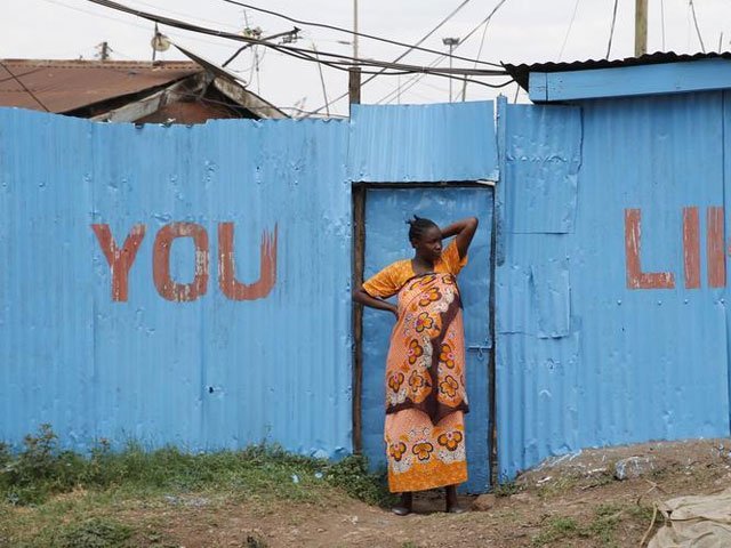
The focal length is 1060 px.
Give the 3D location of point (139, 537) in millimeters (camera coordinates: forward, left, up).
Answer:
(5559, 1179, -1376)

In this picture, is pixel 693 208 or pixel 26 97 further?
pixel 26 97

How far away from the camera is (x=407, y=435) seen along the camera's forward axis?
6.39m

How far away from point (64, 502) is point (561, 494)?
2.90 m

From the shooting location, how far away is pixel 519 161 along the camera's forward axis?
22.1 ft

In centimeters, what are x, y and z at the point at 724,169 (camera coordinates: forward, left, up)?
(661, -223, 65)

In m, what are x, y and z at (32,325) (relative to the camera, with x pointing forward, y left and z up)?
(7.14, 2.24, -0.35)

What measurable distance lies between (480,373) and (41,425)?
2.92 meters

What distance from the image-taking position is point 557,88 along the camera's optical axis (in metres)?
6.58

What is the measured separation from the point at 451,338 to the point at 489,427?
2.57 feet

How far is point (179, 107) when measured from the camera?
10930 millimetres

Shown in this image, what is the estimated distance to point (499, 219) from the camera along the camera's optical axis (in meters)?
6.71

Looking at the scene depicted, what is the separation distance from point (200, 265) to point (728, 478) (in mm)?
3499

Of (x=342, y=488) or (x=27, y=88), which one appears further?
(x=27, y=88)

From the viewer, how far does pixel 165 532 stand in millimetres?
5621

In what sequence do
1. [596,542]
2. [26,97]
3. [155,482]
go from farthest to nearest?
[26,97], [155,482], [596,542]

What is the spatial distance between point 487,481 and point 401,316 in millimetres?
1270

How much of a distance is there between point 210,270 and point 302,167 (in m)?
0.90

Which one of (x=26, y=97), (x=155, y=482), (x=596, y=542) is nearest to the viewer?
(x=596, y=542)

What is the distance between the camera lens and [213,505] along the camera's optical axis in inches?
237

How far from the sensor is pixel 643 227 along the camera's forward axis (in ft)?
21.8

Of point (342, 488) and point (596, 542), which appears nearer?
point (596, 542)

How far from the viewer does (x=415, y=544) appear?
5492 mm
